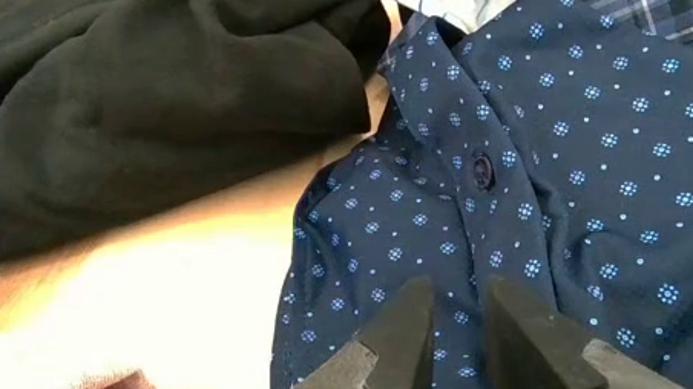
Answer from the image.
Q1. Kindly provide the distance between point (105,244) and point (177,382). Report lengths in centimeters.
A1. Close to 8.2 cm.

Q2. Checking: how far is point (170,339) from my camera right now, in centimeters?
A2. Its depth is about 19.1 cm.

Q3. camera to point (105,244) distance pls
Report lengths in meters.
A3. 0.230 m or so.

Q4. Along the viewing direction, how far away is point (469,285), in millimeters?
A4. It's about 154 mm away.

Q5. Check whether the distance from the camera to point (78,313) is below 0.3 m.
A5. yep

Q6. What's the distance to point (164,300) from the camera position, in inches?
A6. Roughly 8.0 in from the viewpoint.

